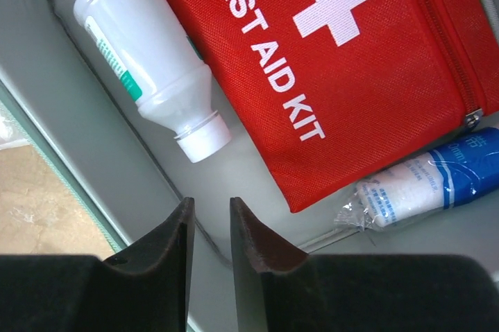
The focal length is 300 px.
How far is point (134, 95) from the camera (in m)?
0.15
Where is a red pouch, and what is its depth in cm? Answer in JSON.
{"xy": [367, 90], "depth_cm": 15.4}
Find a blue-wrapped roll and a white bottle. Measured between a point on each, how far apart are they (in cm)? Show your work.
Blue-wrapped roll: at (429, 184), depth ≈ 16.0 cm
White bottle: at (151, 68), depth ≈ 14.7 cm
Difference across the image ≈ 15.7 cm
Depth difference = 16.0 - 14.7 = 1.3 cm
Total distance = sqrt(difference across the image^2 + depth difference^2) = sqrt(15.7^2 + 1.3^2) = 15.8 cm
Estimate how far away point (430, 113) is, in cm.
15.4
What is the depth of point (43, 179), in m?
0.23
